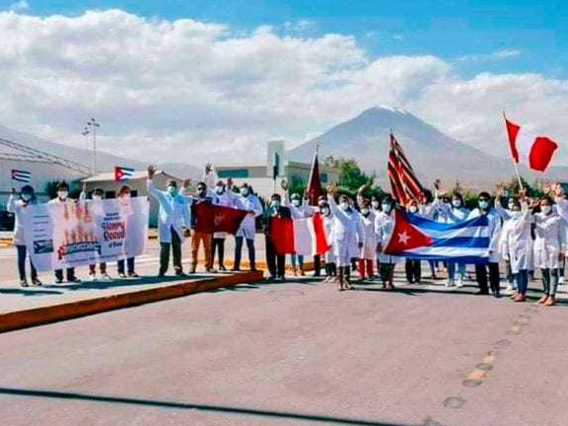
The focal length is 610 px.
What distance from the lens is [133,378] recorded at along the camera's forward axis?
585 cm

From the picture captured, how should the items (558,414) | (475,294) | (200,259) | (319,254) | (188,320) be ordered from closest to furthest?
(558,414), (188,320), (475,294), (319,254), (200,259)

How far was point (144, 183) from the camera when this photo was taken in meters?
49.7

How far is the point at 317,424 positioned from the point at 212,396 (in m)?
1.10

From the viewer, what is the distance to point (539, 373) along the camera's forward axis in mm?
5976

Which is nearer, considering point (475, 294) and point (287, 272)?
point (475, 294)

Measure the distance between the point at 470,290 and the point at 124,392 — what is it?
8460mm

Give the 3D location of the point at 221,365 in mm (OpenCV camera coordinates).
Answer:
(-641, 1567, 6282)

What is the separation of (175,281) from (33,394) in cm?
639

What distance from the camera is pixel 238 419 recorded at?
15.4 feet

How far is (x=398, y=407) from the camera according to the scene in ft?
16.1

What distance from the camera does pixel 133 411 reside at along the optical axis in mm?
4900

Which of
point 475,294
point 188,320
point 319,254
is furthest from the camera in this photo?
point 319,254

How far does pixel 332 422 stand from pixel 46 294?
273 inches

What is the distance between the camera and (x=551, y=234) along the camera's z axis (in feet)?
34.1

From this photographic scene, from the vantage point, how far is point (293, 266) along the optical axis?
1482cm

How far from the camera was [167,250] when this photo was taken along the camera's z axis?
41.9 feet

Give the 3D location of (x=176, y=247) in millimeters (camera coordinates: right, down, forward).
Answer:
(-2249, 713, 12844)

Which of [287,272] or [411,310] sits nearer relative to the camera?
[411,310]

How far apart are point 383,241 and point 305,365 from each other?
673 centimetres

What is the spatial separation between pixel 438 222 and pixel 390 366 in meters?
6.75

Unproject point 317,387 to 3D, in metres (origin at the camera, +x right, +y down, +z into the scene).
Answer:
(0.30, 1.58, 5.51)

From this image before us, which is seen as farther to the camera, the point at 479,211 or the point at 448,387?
the point at 479,211
